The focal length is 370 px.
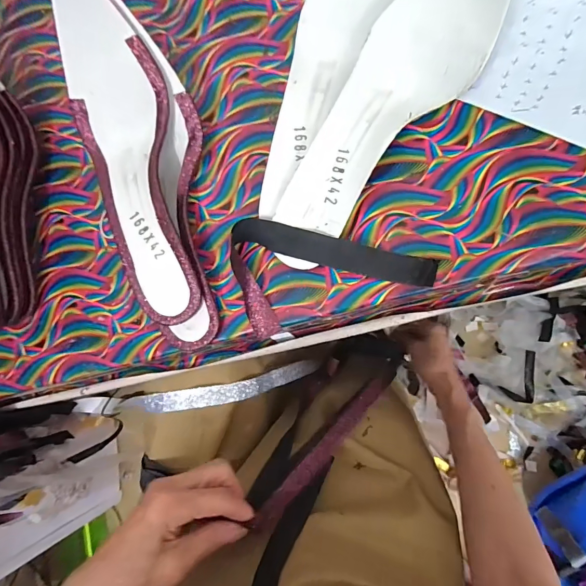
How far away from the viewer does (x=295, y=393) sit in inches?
18.77

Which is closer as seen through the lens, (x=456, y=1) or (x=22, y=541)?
(x=456, y=1)

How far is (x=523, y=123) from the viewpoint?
29.2 centimetres

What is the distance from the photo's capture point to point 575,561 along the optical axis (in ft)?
1.763

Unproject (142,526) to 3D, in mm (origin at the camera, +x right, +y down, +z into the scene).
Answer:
(-104, 164, 255)

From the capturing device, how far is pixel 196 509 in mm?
267

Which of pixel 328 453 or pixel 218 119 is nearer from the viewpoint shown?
pixel 218 119

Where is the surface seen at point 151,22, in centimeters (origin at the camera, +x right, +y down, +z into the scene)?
(-13.0, -25.1, 38.1)

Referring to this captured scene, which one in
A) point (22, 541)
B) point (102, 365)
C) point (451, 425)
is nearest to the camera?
point (102, 365)

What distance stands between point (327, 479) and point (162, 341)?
242mm

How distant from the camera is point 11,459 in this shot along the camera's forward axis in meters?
0.449

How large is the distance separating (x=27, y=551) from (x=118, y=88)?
932 mm

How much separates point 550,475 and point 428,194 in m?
0.915

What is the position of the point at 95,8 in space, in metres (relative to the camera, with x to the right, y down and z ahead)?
(-0.141, -0.203, 0.296)

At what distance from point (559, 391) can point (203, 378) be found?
2.837 feet

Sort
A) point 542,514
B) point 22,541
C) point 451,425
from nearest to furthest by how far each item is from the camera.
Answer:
1. point 451,425
2. point 542,514
3. point 22,541

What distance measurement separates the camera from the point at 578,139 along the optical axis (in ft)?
0.924

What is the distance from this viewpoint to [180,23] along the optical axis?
37.5 cm

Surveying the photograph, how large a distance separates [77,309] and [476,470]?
431mm

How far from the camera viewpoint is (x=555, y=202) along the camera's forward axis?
27.6 centimetres

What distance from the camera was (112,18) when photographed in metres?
0.299

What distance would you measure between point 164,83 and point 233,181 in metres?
0.088

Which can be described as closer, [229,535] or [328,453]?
[229,535]
